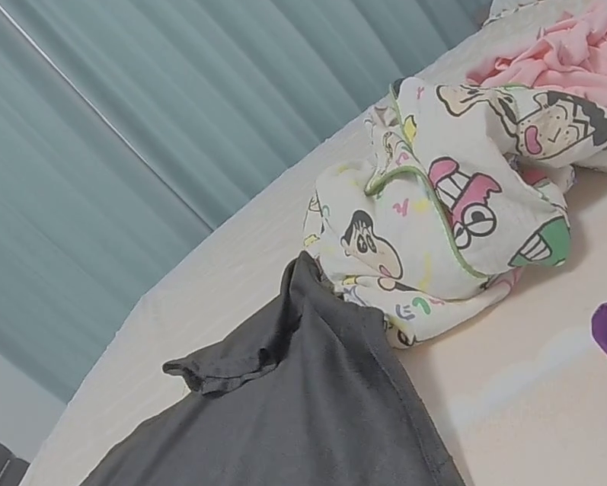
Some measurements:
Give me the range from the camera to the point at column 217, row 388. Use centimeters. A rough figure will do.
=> The estimated depth of the point at column 217, row 388 from the camera is 32 centimeters.
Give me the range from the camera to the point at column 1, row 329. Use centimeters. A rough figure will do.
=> The estimated depth of the point at column 1, row 329 from the camera is 210 centimeters.
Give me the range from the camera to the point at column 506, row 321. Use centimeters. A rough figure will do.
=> The estimated depth of the point at column 506, row 321 from the camera is 17 centimeters.
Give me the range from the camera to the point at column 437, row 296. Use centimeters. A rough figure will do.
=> The estimated depth of the point at column 437, row 296 from the camera is 19 centimeters.
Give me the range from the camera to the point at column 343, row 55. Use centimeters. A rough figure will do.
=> The estimated depth of the point at column 343, row 55 from the camera is 147 centimeters.
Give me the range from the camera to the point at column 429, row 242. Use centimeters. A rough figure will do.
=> The estimated depth of the point at column 429, row 242 from the camera is 19 centimeters.
